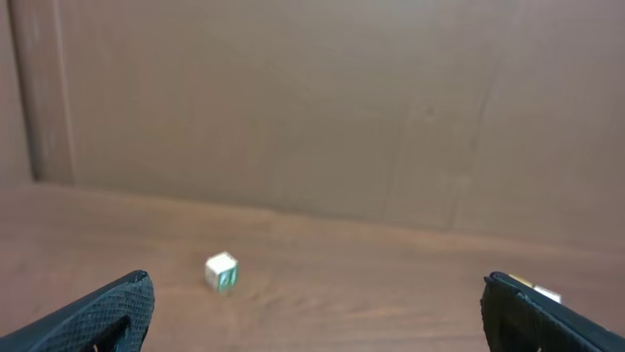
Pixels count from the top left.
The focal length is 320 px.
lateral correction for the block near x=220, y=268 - Left.
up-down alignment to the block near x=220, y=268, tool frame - Down 20.7 cm.
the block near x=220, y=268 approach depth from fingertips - 23.7 cm.
